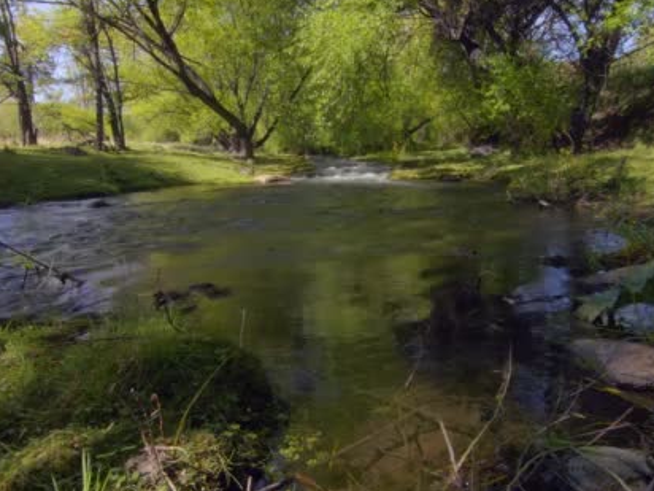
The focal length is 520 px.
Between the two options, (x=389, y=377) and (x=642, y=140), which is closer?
(x=389, y=377)

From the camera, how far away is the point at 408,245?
27.6 ft

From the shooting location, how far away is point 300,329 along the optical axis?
4.78 m

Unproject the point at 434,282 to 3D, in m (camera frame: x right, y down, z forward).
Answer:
(1.26, 0.43, 6.21)

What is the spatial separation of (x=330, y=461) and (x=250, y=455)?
1.40ft

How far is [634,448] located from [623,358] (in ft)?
3.48

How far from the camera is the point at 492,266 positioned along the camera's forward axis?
6842mm

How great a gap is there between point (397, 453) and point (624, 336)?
7.73ft

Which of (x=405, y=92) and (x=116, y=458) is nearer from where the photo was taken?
(x=116, y=458)

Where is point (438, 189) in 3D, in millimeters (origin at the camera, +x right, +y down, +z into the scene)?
(3429, -1705, 16164)

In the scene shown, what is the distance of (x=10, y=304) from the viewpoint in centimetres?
560

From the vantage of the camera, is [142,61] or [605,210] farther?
[142,61]

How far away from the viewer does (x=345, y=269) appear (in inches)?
276

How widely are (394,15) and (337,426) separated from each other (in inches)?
630

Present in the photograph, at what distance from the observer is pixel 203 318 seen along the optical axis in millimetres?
5045

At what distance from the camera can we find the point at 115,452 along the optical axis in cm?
239

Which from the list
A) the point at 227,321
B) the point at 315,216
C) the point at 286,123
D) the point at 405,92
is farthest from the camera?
the point at 286,123

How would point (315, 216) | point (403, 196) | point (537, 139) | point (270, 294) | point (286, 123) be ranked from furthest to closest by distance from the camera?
point (286, 123)
point (537, 139)
point (403, 196)
point (315, 216)
point (270, 294)

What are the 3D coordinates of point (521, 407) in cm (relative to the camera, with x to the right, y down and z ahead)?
(121, 101, 330)

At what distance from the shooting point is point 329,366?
3.95 meters

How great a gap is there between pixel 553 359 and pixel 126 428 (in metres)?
3.01

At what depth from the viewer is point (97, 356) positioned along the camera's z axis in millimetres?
3196

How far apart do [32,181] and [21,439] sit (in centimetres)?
1585
